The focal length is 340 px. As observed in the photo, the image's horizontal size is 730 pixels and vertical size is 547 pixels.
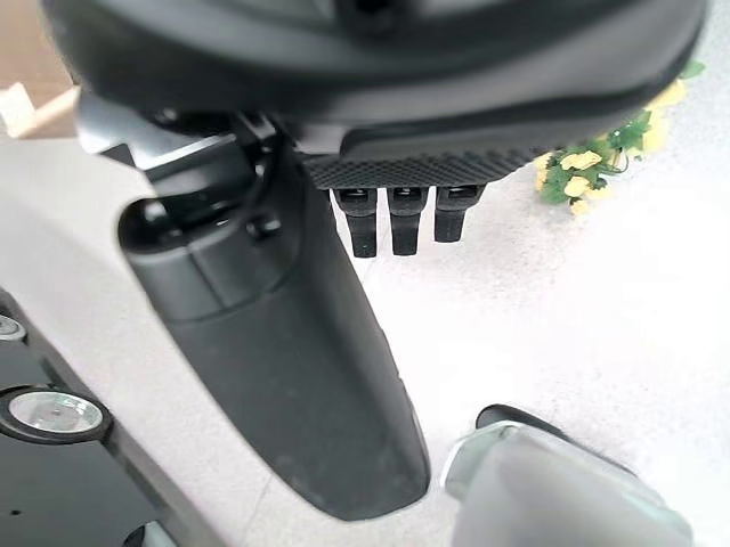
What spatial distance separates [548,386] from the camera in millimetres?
436

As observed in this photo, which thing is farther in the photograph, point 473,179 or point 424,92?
point 473,179

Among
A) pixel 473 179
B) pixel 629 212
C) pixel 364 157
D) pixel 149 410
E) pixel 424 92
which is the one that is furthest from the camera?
pixel 149 410

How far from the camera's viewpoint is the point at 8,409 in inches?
22.80

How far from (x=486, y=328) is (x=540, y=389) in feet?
0.324

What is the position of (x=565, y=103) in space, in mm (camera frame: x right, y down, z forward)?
(30, -26, 51)

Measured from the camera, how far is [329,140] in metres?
0.061

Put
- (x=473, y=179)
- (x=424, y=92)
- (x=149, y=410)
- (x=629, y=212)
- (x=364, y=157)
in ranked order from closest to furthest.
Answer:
(x=424, y=92), (x=364, y=157), (x=473, y=179), (x=629, y=212), (x=149, y=410)

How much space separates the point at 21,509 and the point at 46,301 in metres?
0.589

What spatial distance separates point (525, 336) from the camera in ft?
1.487

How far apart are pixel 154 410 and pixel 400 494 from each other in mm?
693

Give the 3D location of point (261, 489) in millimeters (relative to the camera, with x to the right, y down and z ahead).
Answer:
(-151, 310, 506)

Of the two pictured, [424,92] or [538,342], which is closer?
[424,92]

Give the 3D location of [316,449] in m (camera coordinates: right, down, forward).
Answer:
(-0.009, 0.033, 0.067)

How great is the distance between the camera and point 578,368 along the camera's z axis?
0.430m

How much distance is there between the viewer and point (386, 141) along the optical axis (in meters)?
0.061

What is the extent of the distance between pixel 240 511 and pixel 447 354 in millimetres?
388

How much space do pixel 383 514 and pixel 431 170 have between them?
0.284 feet

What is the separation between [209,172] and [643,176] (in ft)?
1.761

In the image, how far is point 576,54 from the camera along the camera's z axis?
0.144ft

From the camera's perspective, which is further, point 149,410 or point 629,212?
point 149,410

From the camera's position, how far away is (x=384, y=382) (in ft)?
0.228

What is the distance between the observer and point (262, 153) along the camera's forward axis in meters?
0.057
